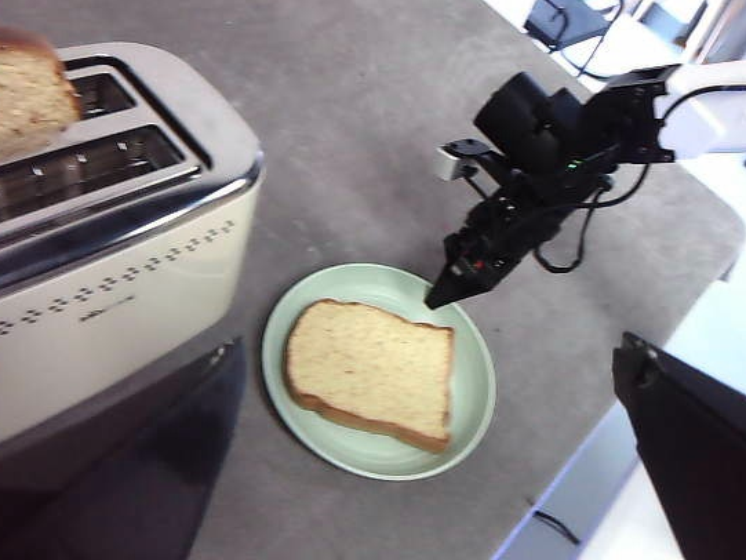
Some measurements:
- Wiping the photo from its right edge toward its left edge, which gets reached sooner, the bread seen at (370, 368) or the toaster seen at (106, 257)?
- the bread
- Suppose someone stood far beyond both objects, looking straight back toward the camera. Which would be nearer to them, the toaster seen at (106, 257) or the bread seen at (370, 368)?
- the bread
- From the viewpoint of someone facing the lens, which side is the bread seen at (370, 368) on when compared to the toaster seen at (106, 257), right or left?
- left
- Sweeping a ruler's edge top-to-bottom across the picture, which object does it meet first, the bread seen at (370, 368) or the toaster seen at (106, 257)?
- the toaster
